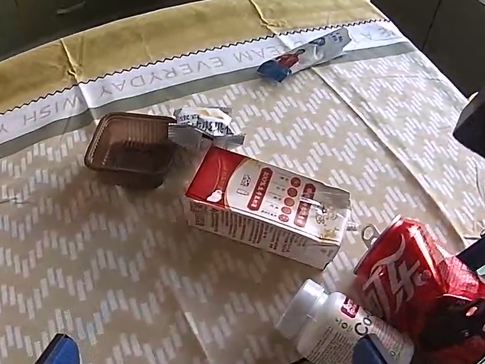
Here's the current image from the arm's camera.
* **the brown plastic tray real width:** 71mm
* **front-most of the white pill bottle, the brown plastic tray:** The white pill bottle
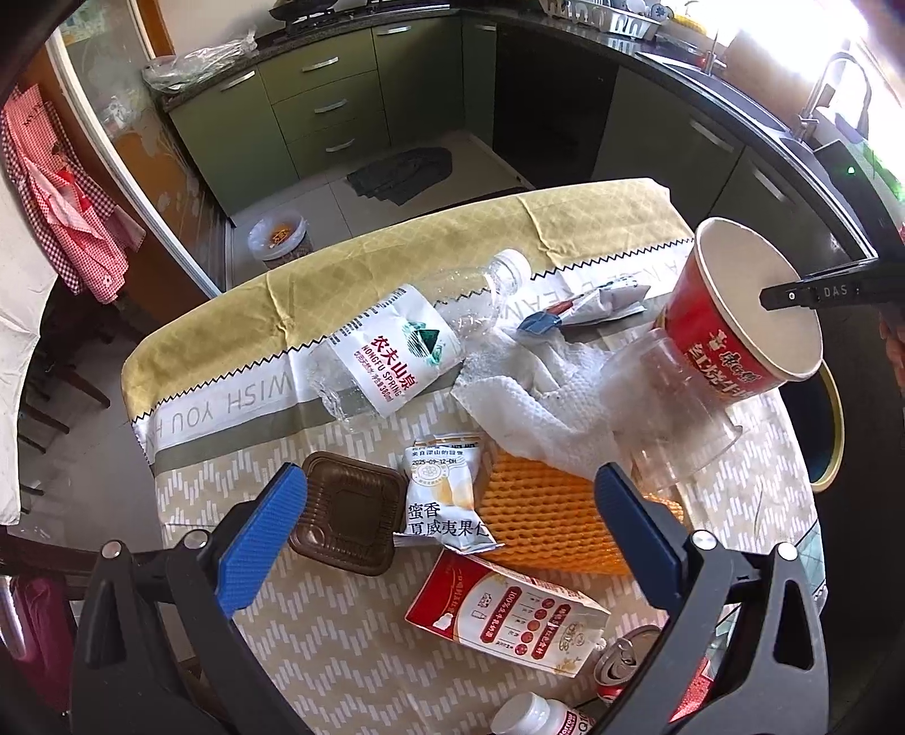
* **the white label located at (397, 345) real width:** 65mm
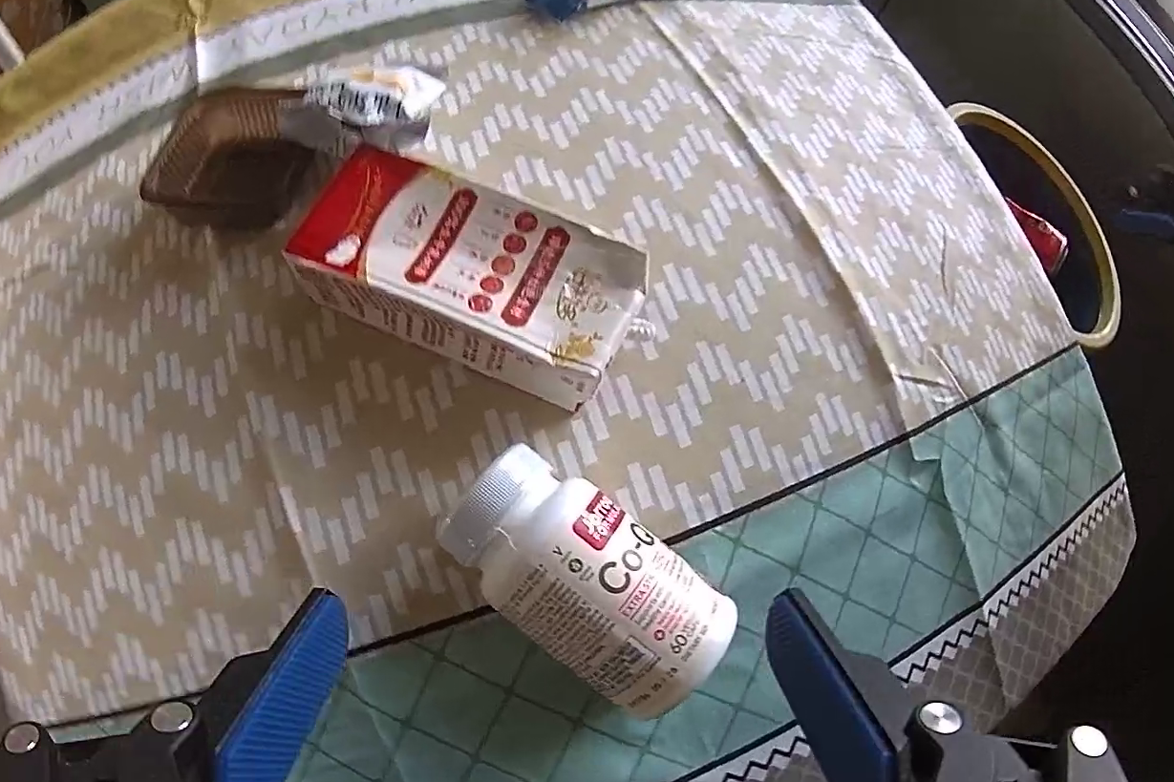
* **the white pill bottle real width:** 43mm
